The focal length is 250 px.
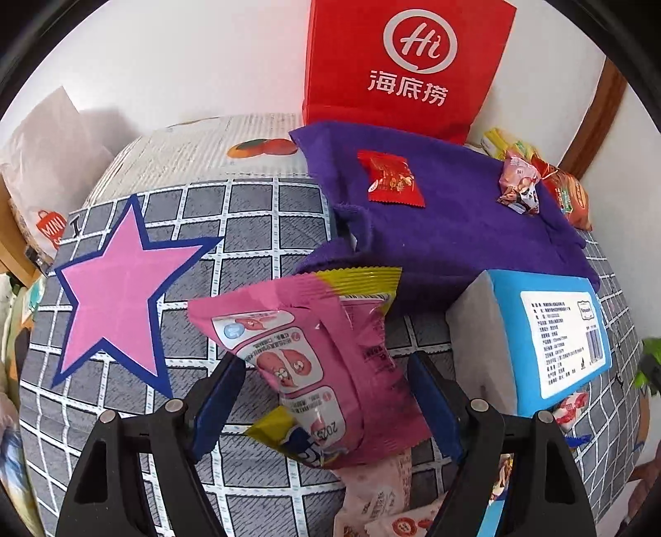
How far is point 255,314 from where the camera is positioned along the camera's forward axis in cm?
9.5

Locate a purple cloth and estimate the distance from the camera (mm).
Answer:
(455, 223), 217 mm

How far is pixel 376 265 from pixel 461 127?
0.278 metres

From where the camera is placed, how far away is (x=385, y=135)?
0.793 feet

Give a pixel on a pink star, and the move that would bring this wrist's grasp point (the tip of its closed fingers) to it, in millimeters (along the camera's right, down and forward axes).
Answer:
(120,290), offset (-157, -32, 18)

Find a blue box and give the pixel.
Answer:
(549, 331)

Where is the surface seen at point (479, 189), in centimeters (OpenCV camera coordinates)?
(19.0, -12.0, 25.7)

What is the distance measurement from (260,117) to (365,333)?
0.357m

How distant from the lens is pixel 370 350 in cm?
9.9

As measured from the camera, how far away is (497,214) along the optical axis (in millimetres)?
241

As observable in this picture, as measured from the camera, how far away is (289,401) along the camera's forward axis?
8.6 cm

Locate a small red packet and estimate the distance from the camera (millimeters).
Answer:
[390, 177], 210 millimeters

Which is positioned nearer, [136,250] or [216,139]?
[136,250]

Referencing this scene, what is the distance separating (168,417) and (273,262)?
5.05 inches

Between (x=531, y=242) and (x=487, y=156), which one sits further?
(x=487, y=156)

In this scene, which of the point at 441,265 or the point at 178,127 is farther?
the point at 178,127

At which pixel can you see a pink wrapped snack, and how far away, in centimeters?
[520,186], 23.7 centimeters

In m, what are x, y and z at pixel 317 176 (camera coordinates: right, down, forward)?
(-0.007, -0.082, 0.177)

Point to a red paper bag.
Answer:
(404, 62)

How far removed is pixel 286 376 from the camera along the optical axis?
0.088 meters

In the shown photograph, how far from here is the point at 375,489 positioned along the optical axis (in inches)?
3.59

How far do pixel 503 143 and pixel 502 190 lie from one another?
14.5cm

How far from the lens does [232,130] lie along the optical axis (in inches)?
11.04
